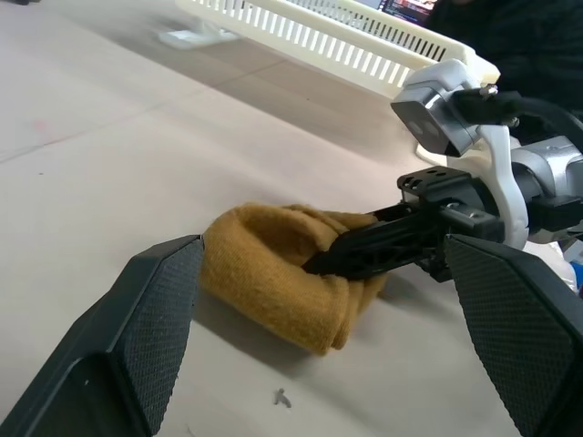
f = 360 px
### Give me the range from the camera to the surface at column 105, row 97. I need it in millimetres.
308 millimetres

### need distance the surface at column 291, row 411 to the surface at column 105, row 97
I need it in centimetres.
29 centimetres

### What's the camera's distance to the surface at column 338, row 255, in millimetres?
186 millimetres

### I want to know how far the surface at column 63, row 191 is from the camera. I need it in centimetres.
21 centimetres

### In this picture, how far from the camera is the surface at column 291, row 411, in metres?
0.15 metres

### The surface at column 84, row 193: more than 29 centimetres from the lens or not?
no

